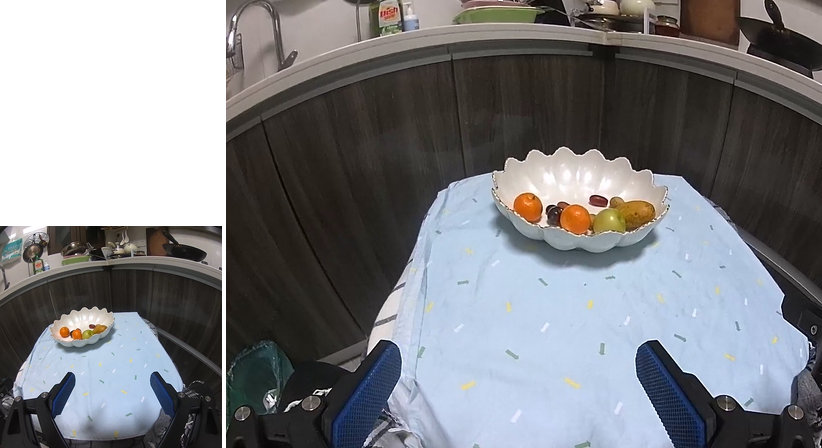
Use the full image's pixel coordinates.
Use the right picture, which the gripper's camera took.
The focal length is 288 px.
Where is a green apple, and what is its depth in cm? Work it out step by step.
Pixel: (609, 221)
Opposite edges: (592, 221), (624, 220)
Size in pixels = √((624 - 592)² + (221 - 220)²) = 32 px
Physical size ≈ 4.5 cm
Distance from the camera = focal length × physical size / size in pixels = 288 × 4.5 / 32 = 40.5 cm
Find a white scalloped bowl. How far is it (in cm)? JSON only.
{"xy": [559, 181], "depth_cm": 52.2}
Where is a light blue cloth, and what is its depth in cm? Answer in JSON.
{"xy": [569, 318], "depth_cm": 31.5}
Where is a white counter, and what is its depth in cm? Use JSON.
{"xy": [474, 31], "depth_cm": 42.7}
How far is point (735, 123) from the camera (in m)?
0.419
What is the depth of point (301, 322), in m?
0.571
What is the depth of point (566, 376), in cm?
25.8
